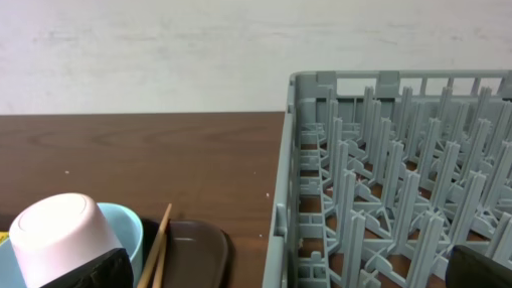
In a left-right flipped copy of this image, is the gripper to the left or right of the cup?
left

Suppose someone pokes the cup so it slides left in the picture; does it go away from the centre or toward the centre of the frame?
away from the centre

